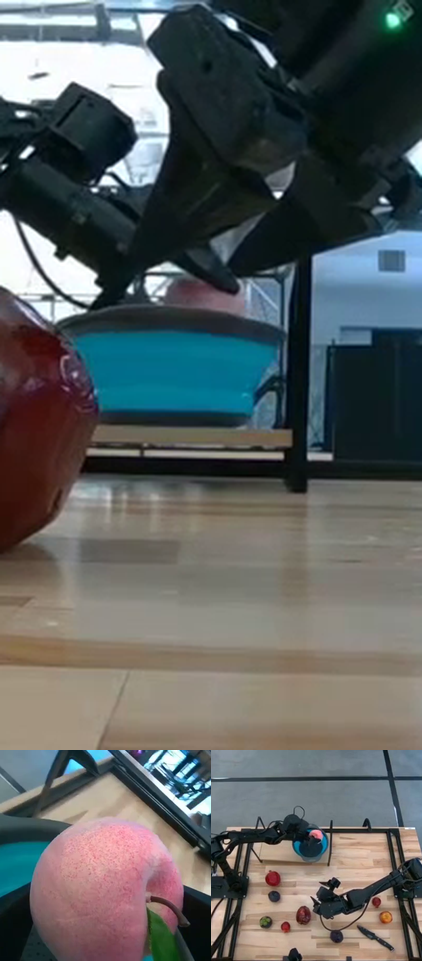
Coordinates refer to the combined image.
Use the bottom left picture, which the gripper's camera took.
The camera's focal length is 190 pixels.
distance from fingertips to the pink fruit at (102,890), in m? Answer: 0.042 m
